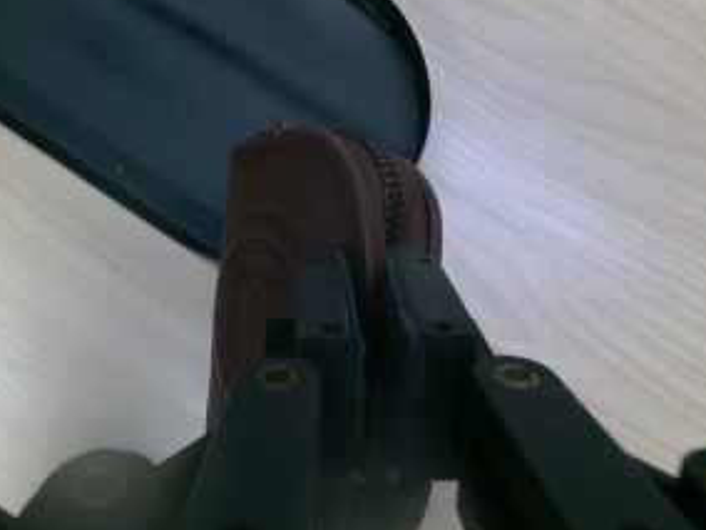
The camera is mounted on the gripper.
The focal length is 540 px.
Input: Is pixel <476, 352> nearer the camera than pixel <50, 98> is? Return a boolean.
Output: true
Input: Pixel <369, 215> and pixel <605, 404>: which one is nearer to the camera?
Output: Pixel <369, 215> is closest.
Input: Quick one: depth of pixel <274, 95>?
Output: It's about 27.5 centimetres away.
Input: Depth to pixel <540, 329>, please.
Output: The depth is 28.6 centimetres.
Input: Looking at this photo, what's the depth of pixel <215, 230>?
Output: It's roughly 28.0 centimetres from the lens.
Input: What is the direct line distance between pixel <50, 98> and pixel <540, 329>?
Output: It's about 28.6 centimetres.
